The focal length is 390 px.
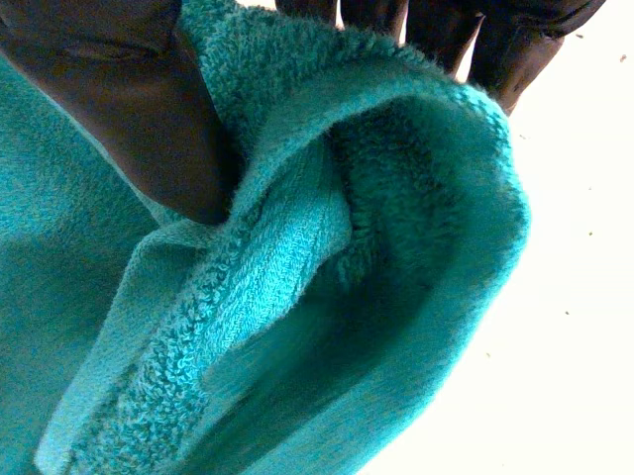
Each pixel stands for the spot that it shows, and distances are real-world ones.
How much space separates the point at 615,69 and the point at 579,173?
0.144 meters

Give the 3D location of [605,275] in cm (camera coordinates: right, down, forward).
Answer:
(44.8, 6.3, 59.2)

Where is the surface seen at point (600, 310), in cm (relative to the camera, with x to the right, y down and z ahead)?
(45.0, 11.9, 60.5)

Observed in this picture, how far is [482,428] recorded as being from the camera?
711 millimetres

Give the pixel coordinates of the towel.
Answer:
[297,298]

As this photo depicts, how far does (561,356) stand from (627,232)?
0.224 metres

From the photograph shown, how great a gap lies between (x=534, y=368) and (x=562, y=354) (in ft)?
0.163

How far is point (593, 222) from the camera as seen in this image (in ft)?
1.906

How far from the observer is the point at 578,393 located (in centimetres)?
64.4

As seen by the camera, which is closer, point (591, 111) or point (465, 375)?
point (591, 111)

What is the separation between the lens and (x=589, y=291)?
0.604 m

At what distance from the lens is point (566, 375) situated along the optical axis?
644 millimetres

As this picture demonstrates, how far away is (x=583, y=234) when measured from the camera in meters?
0.588

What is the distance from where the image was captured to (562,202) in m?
0.588

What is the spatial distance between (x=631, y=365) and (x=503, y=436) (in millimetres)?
243

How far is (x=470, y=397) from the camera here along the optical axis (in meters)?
0.705

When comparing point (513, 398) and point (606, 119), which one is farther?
point (513, 398)
